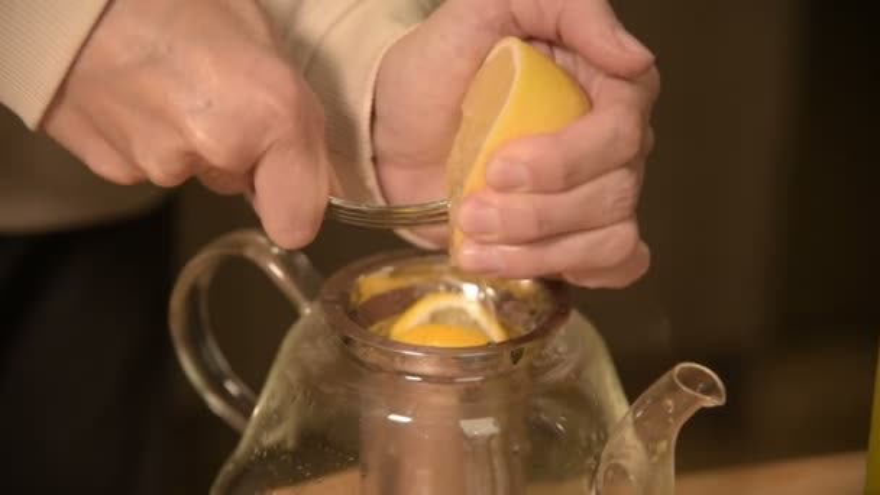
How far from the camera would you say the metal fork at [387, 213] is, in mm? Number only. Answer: 669
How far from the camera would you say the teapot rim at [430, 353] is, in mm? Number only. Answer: 604
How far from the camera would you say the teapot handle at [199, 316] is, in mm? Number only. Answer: 727
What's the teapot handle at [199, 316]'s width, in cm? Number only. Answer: 5.1
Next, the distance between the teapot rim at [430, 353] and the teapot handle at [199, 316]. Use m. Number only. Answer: 0.152
